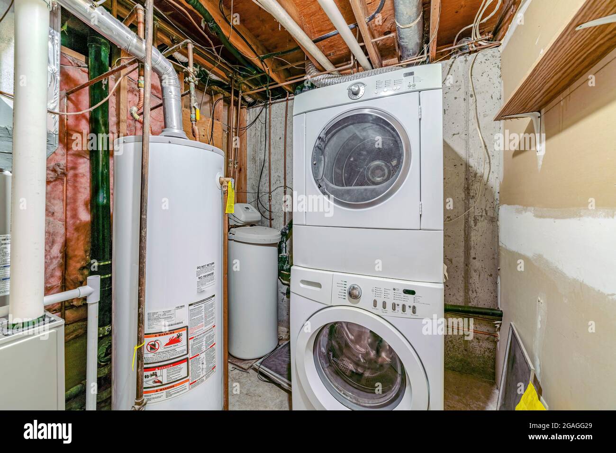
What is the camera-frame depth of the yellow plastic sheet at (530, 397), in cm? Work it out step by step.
Opposite edges: (514, 409), (546, 409)
Actual span across the line of sight ≈ 10.4 cm
Apparent span = 546 − 514 = 32 px
Focal length ≈ 240 px
Distance = focal length × actual span / apparent span = 240 × 10.4 / 32 = 78.0 cm
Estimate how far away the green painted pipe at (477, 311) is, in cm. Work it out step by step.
Opposite edges: (444, 308), (502, 315)
Actual span across the line of sight ≈ 39.6 cm
Apparent span = √((502 − 444)² + (315 − 308)²) = 58 px
Distance = focal length × actual span / apparent span = 240 × 39.6 / 58 = 163.9 cm
